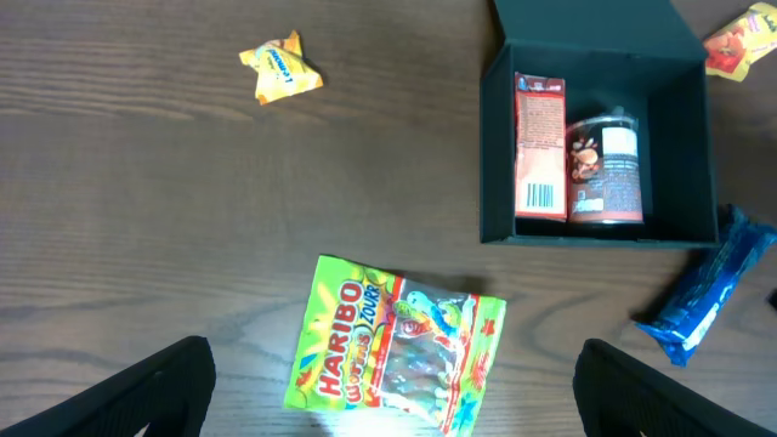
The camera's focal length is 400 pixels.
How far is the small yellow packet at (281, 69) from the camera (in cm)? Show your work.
True size ≈ 5.9 cm
Edge pixels: (269, 41), (292, 95)
Size in pixels = sqrt((292 - 269)^2 + (95 - 41)^2) = 59 px
Depth = focal length * true size / size in pixels = 400 * 5.9 / 59 = 40.0 cm
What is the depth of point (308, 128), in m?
0.413
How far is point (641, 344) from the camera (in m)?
0.416
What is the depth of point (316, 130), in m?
0.414
